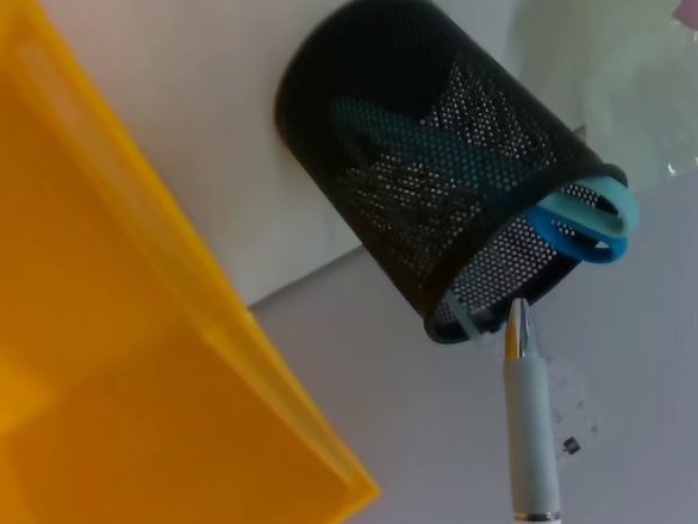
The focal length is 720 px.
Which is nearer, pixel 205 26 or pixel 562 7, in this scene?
pixel 205 26

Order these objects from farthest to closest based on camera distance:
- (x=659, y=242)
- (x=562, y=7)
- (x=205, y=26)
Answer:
(x=659, y=242), (x=562, y=7), (x=205, y=26)

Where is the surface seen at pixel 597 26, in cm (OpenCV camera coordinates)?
(11.1, -10.5, 32.3)

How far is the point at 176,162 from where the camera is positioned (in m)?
0.263

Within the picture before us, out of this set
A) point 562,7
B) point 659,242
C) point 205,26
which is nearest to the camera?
point 205,26

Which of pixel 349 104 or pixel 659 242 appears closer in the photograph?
pixel 349 104

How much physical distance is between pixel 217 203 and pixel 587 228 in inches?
5.65

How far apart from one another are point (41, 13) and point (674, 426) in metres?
0.301

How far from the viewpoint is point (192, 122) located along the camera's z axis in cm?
25.4

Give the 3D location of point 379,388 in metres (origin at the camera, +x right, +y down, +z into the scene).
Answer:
(0.015, 0.061, 0.345)

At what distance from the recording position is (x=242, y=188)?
29.8cm

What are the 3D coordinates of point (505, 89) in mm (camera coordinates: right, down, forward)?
(53, -59, 245)

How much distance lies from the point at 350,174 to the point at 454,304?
0.063m

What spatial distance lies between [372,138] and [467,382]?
0.148 meters

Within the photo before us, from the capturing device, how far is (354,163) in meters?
0.251

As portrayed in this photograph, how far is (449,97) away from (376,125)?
0.086ft

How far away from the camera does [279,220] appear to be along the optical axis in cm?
33.0

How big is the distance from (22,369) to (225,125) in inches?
5.63

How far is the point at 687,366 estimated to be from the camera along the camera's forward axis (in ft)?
1.123

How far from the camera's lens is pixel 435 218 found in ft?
0.755

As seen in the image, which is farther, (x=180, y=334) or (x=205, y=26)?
(x=180, y=334)

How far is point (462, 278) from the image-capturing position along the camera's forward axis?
0.271 m

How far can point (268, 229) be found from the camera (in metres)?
0.330
